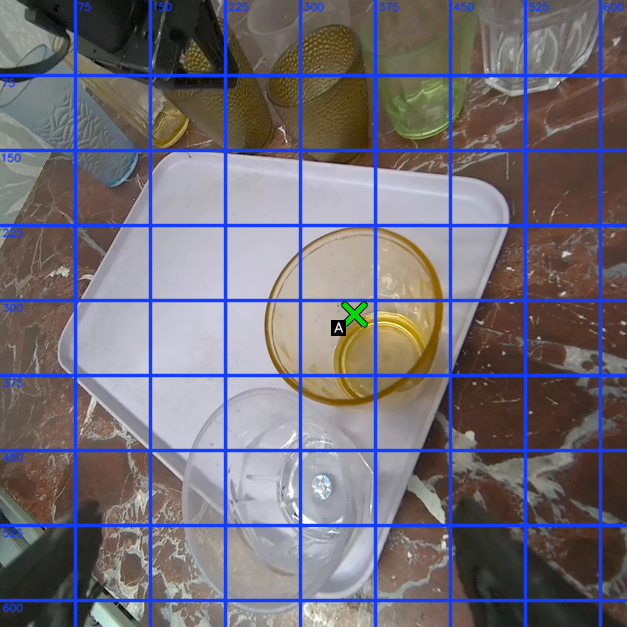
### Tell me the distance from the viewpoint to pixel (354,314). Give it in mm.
246 millimeters.

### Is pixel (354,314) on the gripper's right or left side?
Right.

